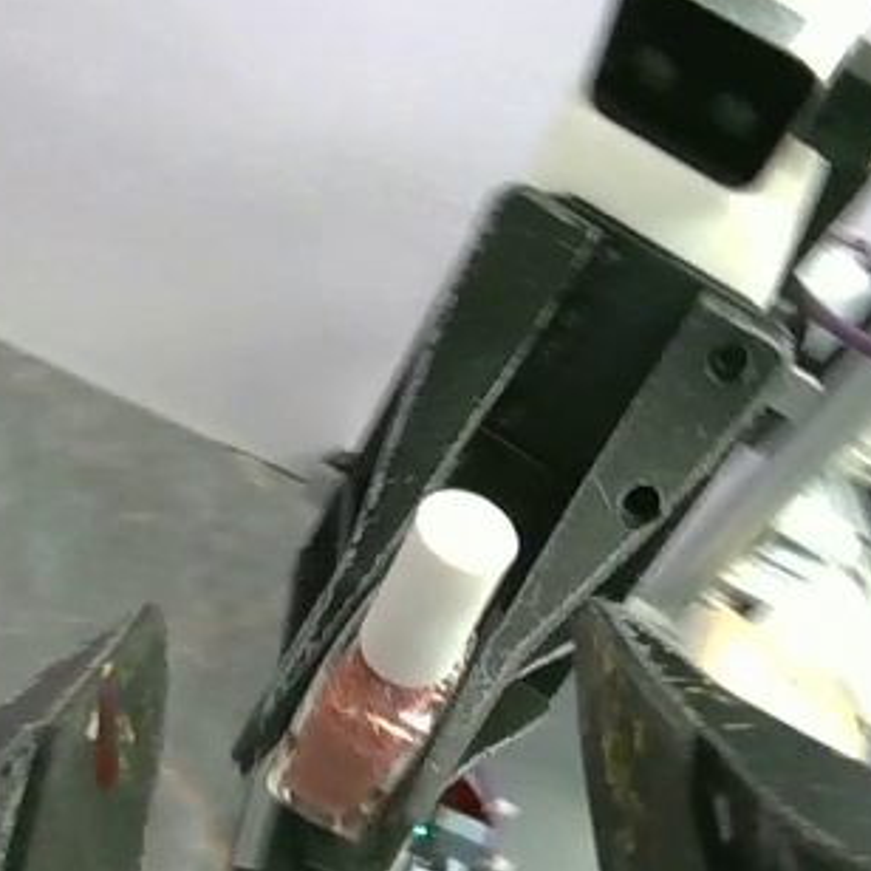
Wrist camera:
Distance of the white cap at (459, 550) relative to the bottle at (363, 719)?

Roughly 36 mm in a straight line.

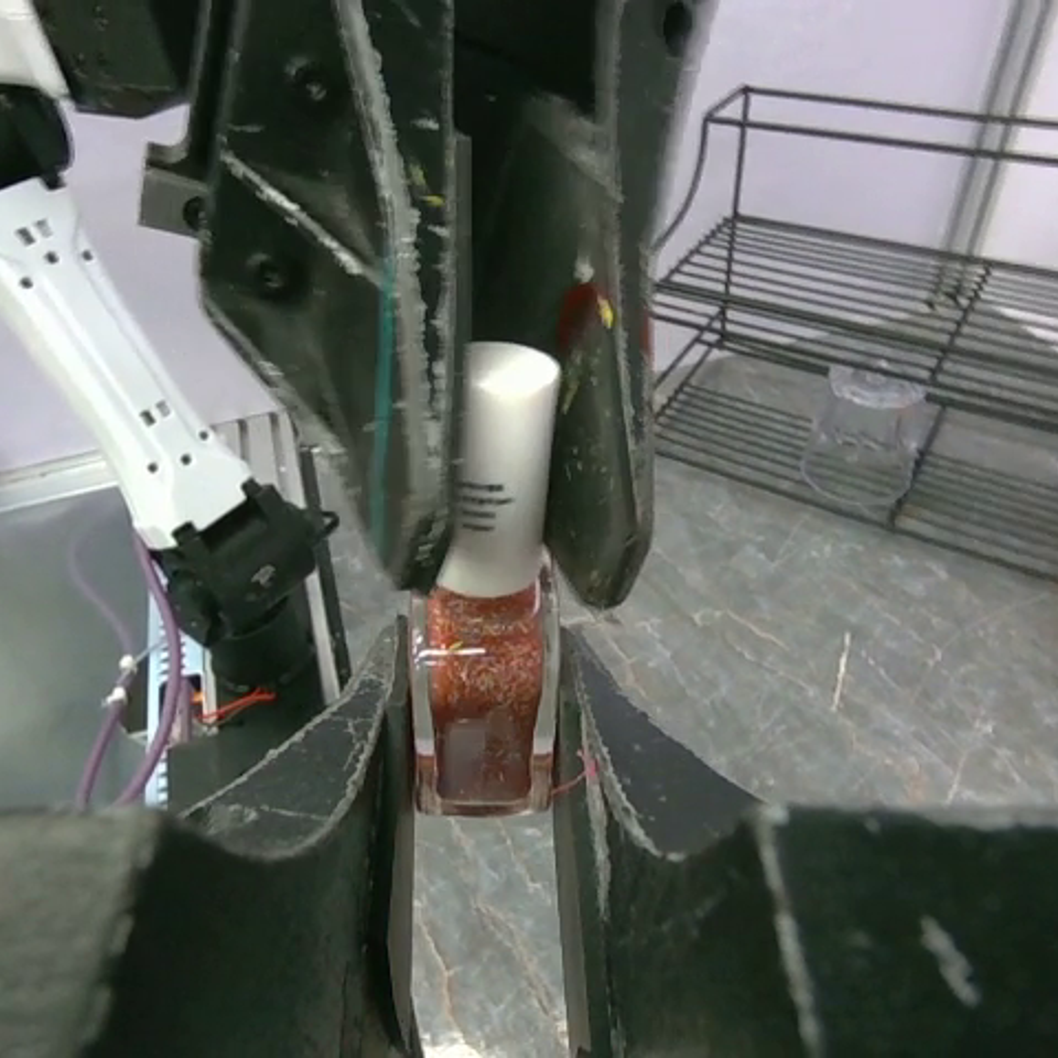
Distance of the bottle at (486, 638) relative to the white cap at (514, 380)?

Roughly 34 mm in a straight line.

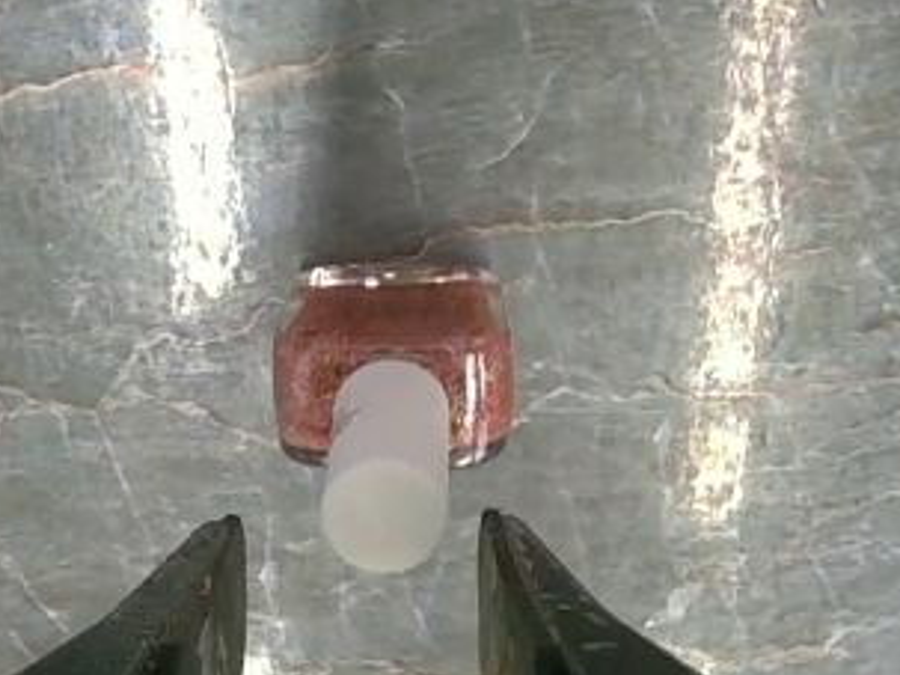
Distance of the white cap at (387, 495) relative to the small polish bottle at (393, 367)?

Roughly 29 mm in a straight line.

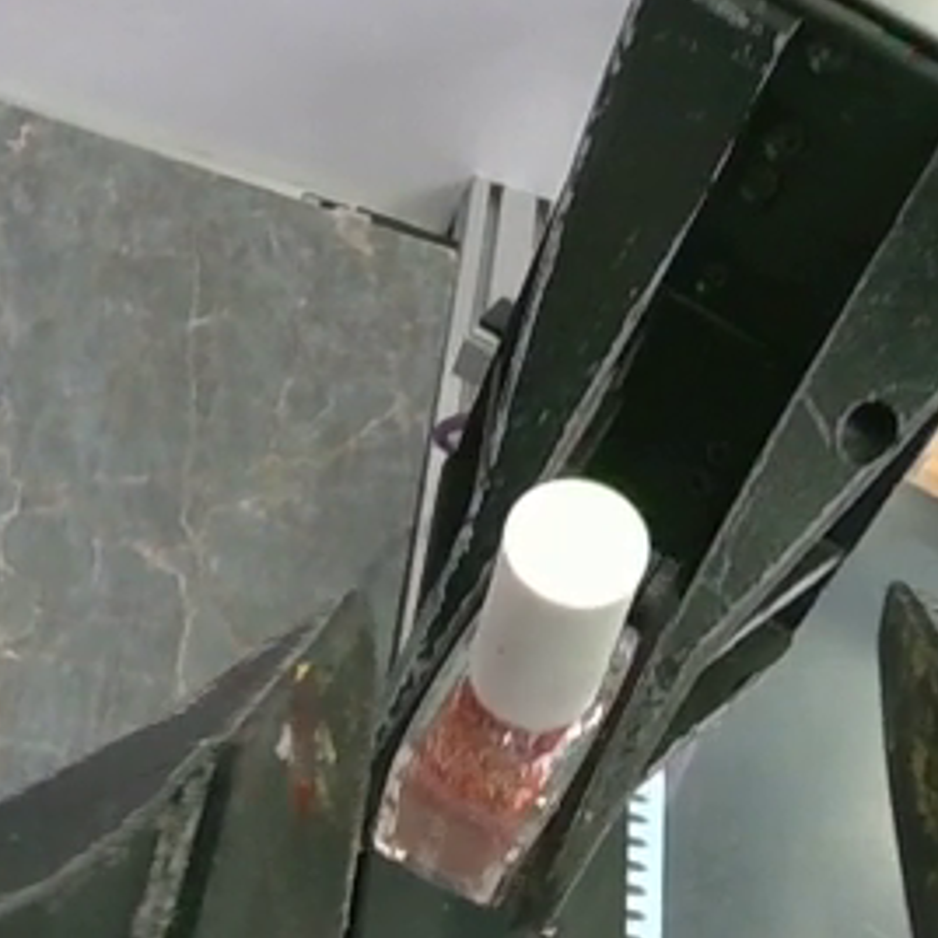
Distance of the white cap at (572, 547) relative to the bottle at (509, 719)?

Roughly 28 mm in a straight line.

